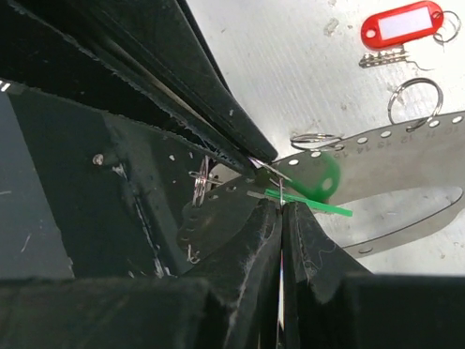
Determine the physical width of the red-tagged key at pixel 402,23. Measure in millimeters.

Approximately 22 mm.

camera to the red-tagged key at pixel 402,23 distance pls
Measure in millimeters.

Approximately 246 mm.

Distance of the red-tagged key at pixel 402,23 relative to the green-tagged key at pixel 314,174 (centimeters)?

My estimate is 13.5 cm.

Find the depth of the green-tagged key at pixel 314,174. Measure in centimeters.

I'd say 16.2 cm.

